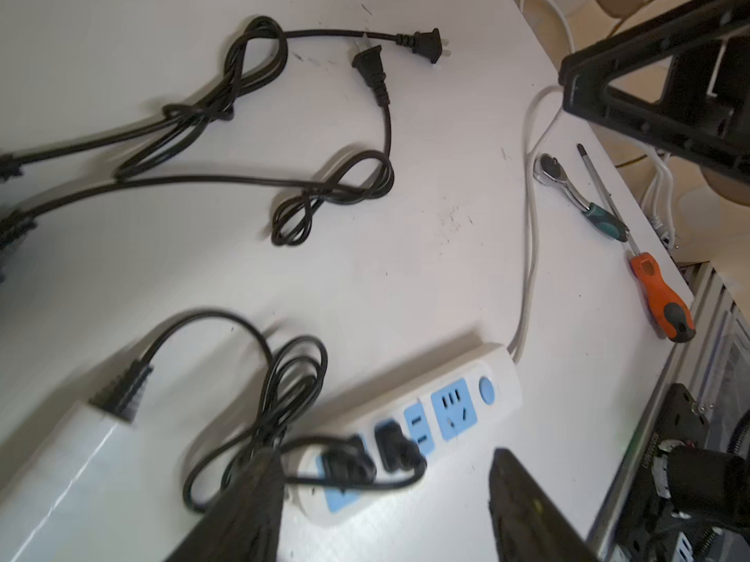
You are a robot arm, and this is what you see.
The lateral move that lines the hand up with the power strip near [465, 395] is 6.1 cm right.
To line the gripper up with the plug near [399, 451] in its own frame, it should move 0.9 cm right and 11.1 cm down.
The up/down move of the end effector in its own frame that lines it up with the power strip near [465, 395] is 11.3 cm down.
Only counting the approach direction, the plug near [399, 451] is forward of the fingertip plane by 8.9 cm.
